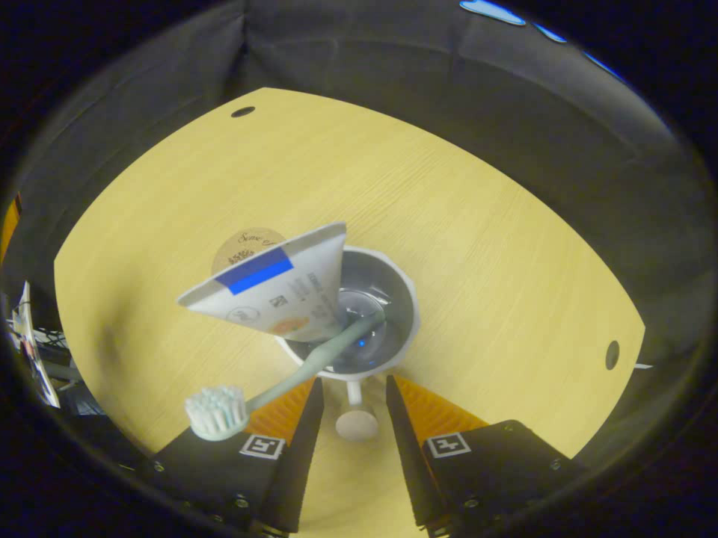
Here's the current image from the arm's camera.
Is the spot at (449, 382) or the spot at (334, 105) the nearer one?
spot at (449, 382)
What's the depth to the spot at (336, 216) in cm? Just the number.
27.4
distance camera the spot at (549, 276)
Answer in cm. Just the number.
25.6
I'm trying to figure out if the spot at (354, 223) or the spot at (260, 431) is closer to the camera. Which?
spot at (260, 431)
